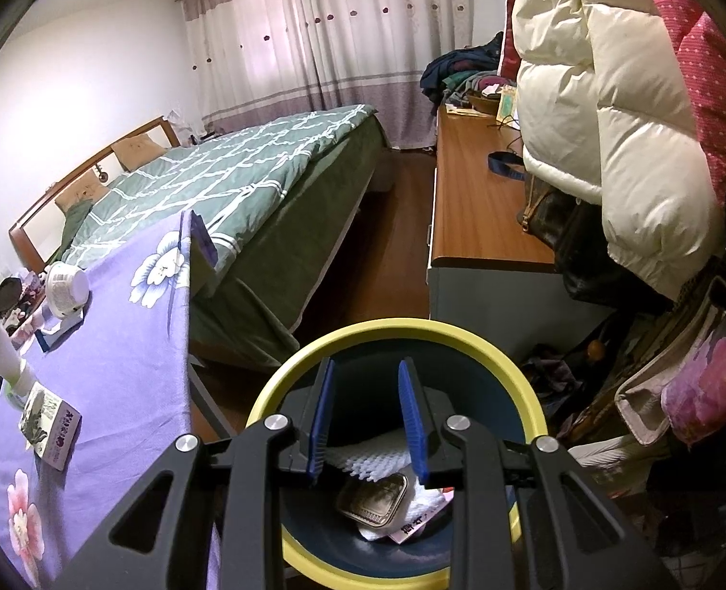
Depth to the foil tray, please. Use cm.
26.9

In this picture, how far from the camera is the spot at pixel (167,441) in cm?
15.3

